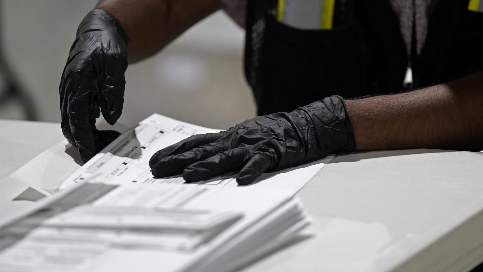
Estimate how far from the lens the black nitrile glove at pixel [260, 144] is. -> It's roughly 63.4 cm from the lens.
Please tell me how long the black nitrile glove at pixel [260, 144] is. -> I make the black nitrile glove at pixel [260, 144] about 21.8 cm.
